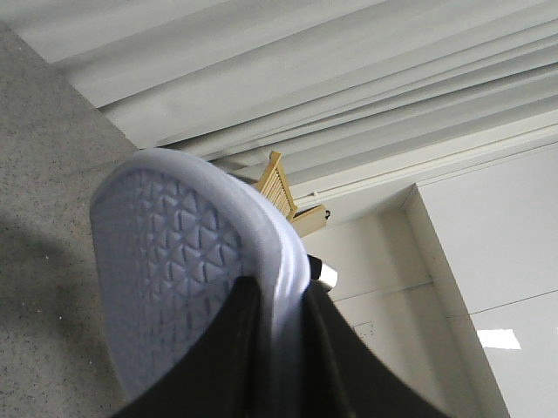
(1) Seen from the camera, which is farther off, the point at (x=486, y=193) or the point at (x=185, y=156)?
[A] the point at (x=185, y=156) [B] the point at (x=486, y=193)
Solution: [B]
(2) Which one is more in the foreground, the point at (x=265, y=302) or the point at (x=99, y=262)?
[A] the point at (x=99, y=262) [B] the point at (x=265, y=302)
Solution: [B]
(3) Could you estimate how far the point at (x=51, y=247) is from the camera?
[A] 31 inches [B] 19 inches [C] 48 inches [D] 76 inches
Solution: [B]
(4) Taking the point at (x=498, y=134) as the reference, how far behind it is the point at (x=323, y=221) in depth?
[A] 13 inches [B] 19 inches [C] 8 inches
Solution: [B]
(5) Not the pixel distance, the real one: how far is the point at (x=323, y=221) from the point at (x=265, y=302)?
[A] 67 inches [B] 136 inches [C] 16 inches [D] 33 inches
Solution: [A]
(6) Give me the direct distance from the point at (x=185, y=156) to the point at (x=99, y=262). No need to be exact.
Solution: 2 inches
(7) Judging from the image, how far is the point at (x=51, y=247) from the point at (x=486, y=193)?
[A] 57 inches [B] 31 inches [C] 106 inches
Solution: [A]
